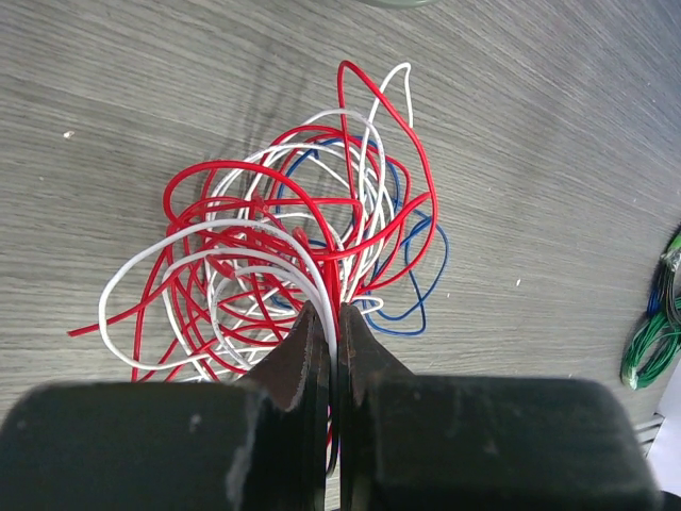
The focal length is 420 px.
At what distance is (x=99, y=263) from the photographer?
16.9 cm

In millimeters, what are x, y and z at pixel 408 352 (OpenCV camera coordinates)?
(46, 66, 291)

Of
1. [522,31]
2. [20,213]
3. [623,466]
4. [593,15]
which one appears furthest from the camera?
[593,15]

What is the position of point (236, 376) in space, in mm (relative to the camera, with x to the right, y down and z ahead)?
(-55, 62, 218)

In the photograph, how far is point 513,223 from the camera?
0.309 meters

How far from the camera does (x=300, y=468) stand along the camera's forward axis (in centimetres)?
5.9

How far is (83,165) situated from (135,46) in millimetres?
48

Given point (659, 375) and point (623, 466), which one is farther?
point (659, 375)

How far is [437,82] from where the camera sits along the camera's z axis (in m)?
0.232

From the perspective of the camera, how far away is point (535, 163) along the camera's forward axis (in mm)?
301

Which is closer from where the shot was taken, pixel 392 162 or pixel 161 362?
pixel 161 362

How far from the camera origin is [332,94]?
0.658 feet

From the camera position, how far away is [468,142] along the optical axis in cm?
25.9

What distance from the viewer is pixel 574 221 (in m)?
0.354

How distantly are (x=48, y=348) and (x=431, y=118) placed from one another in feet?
0.716

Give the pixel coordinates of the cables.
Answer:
(310, 245)

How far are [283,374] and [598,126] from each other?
353 mm

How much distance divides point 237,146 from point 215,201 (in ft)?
0.101
